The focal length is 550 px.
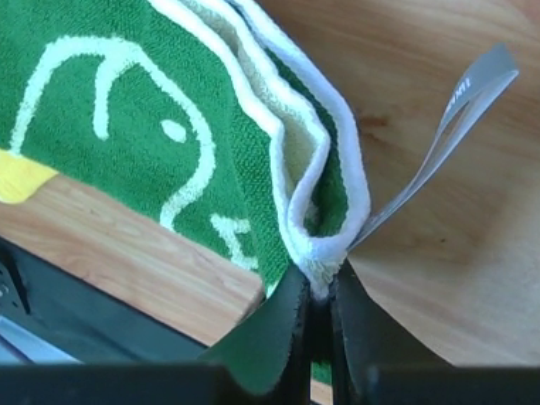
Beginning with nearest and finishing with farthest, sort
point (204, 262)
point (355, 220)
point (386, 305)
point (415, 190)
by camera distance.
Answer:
point (355, 220)
point (415, 190)
point (386, 305)
point (204, 262)

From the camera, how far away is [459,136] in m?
0.168

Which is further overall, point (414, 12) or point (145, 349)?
point (145, 349)

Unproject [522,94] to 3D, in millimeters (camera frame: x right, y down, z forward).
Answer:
(74, -32, 153)

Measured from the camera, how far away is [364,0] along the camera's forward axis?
162 mm

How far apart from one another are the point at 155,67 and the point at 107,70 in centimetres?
2.5

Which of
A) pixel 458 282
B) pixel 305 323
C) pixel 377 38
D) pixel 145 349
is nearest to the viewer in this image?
pixel 305 323

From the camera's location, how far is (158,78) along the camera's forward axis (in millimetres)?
208

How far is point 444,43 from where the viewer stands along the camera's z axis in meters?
0.157

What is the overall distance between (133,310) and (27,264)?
0.098 m

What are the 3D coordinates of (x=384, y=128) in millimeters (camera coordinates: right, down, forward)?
(40, -26, 187)

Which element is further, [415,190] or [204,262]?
[204,262]

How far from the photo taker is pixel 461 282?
0.212 meters

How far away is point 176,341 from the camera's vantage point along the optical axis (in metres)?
0.373

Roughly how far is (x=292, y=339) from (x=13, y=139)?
0.753 feet

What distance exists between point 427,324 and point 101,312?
0.252 meters

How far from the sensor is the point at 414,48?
16.3cm

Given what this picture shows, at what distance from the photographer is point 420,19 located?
15.6 cm

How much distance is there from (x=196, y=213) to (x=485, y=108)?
134 millimetres

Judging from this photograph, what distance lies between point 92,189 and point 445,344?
203 mm

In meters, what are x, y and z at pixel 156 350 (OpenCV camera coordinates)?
(-0.078, 0.103, 0.394)

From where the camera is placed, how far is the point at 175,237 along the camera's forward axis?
0.983ft

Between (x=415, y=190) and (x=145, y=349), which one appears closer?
(x=415, y=190)
